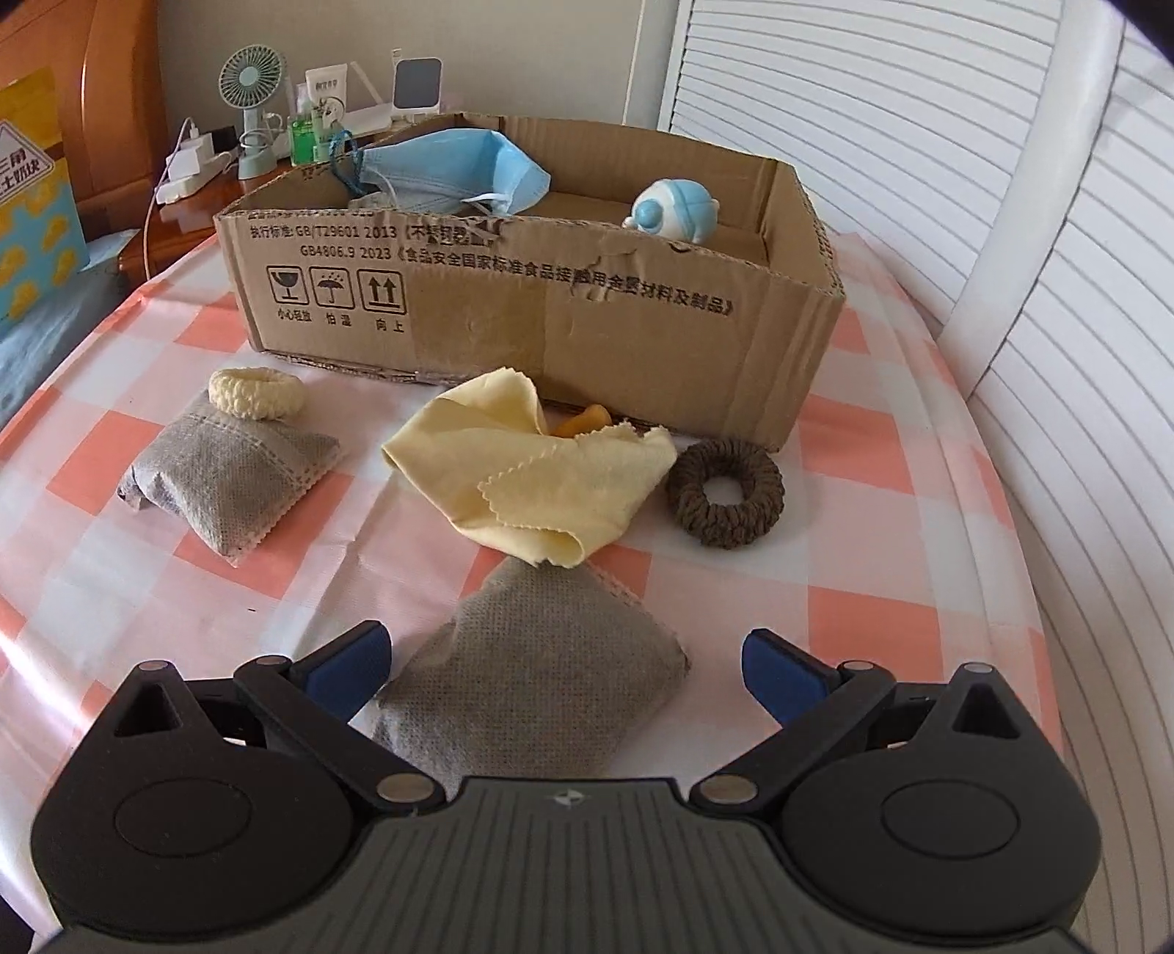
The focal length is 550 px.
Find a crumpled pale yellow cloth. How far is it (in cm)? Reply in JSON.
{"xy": [533, 470], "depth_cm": 16.8}
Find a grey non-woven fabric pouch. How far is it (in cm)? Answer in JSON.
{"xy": [540, 679], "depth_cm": 14.1}
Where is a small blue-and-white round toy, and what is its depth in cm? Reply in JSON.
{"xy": [676, 210], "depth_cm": 27.0}
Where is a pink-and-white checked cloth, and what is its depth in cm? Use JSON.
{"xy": [844, 610], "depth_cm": 17.0}
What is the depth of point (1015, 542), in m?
0.20
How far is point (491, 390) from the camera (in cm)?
19.7
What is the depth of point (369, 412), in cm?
21.5
